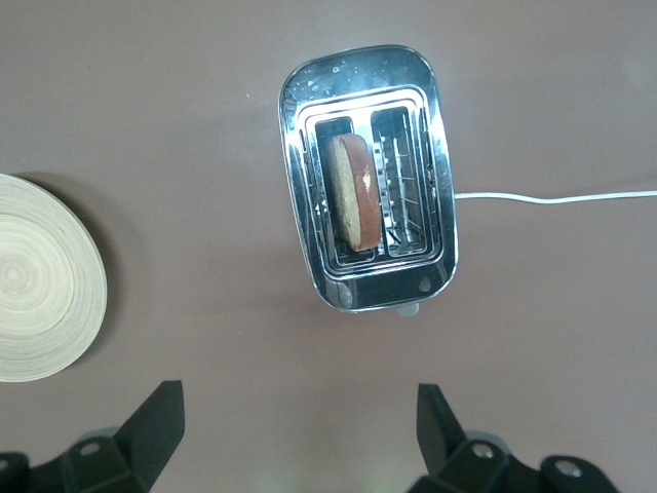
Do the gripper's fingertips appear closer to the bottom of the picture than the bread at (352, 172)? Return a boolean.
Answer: True.
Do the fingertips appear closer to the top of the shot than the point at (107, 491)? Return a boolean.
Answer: True.
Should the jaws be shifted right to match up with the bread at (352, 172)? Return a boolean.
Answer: true
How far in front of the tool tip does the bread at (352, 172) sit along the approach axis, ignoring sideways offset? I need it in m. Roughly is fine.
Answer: It's 0.18 m.
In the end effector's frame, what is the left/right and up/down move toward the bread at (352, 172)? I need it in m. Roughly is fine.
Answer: Go 0.03 m to the right and 0.10 m up.
